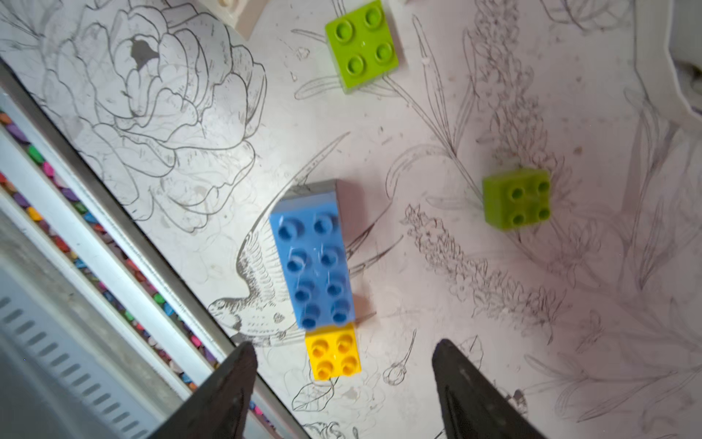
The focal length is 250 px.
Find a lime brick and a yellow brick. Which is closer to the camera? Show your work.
Lime brick: pixel (359, 37), depth ≈ 13.0 cm
Yellow brick: pixel (332, 349), depth ≈ 15.8 cm
Depths: 13.0 < 15.8
Closer to the camera: lime brick
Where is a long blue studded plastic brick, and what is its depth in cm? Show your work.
Pixel: (305, 224)
Edges: (280, 261), (345, 252)
Size in pixels = √((345 − 280)² + (261 − 252)²) = 66 px
True size ≈ 3.1 cm
Distance = focal length × true size / size in pixels = 250 × 3.1 / 66 = 11.7 cm
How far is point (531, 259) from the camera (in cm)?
18.9
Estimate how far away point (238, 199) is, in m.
0.170
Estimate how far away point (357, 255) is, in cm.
18.4
